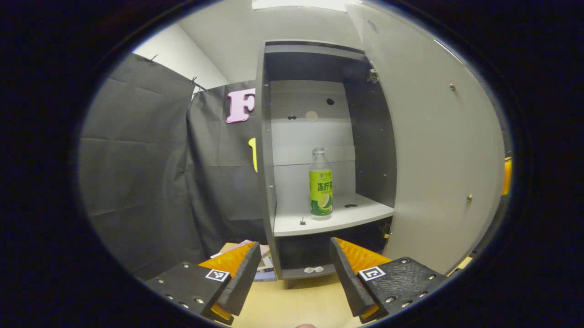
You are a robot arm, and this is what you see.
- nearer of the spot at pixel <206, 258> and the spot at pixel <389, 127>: The spot at pixel <389, 127>
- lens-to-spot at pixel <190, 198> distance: 70.8 cm
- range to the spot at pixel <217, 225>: 74.2 cm
